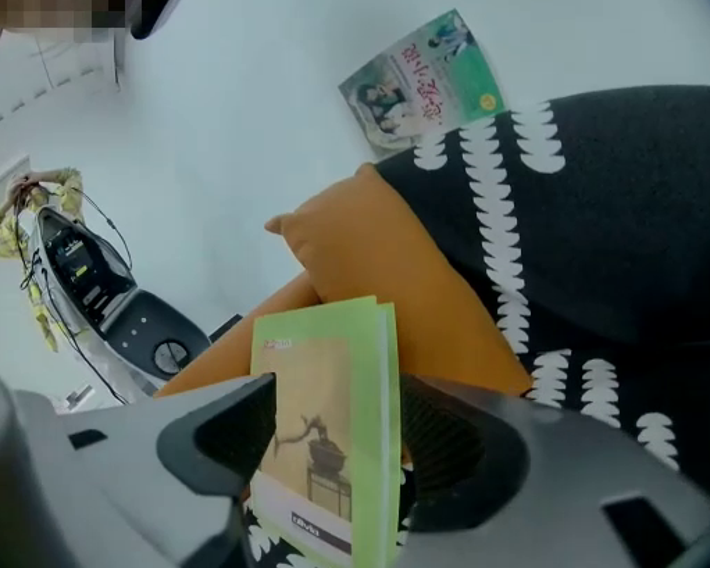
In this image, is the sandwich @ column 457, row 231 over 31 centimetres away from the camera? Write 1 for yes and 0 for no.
not in frame
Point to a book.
column 328, row 438
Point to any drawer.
not in frame
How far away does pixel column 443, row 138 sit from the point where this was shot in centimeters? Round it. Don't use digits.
twenty-four centimetres
